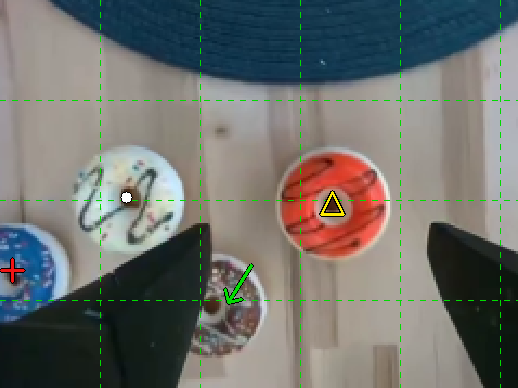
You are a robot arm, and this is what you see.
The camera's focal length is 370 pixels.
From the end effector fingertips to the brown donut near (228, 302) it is eight centimetres.
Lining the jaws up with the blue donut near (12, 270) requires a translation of fourteen centimetres to the left and four centimetres down.
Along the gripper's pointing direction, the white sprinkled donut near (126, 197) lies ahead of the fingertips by six centimetres.
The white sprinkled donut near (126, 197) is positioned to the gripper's left.
